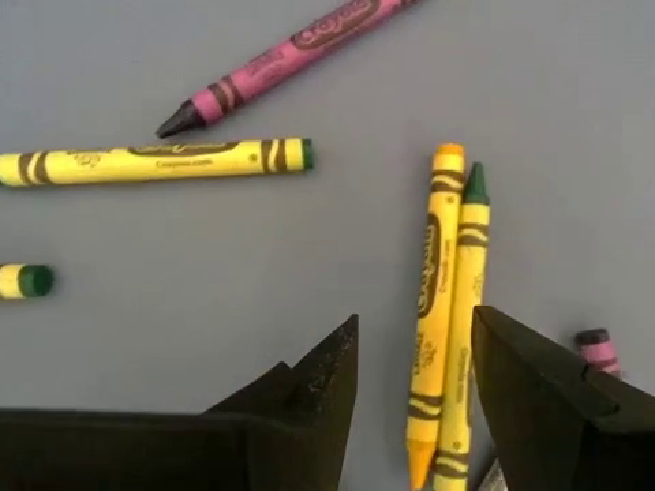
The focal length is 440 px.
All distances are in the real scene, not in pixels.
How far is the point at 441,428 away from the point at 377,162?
0.075m

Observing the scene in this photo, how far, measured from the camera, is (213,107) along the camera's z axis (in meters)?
0.122

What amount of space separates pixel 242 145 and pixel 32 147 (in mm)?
58

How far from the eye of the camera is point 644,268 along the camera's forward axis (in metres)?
0.125

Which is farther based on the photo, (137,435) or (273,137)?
(273,137)

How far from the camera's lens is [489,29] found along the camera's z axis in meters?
0.132

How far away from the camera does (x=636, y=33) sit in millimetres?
133

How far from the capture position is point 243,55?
130mm

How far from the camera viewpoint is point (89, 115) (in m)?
0.128

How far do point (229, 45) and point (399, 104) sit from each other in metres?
0.052

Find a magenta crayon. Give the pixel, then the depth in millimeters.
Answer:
(285, 62), 123 millimeters

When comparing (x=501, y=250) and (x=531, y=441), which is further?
(x=501, y=250)

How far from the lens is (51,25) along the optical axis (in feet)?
0.428

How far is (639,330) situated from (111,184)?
0.514 ft

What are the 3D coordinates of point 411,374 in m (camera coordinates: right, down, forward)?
(0.023, 0.036, 0.120)

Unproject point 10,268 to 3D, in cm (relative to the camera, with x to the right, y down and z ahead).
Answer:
(-7.9, 0.6, 11.6)

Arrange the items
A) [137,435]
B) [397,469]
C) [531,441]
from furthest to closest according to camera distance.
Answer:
[397,469] > [531,441] > [137,435]

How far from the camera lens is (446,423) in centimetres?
11.3
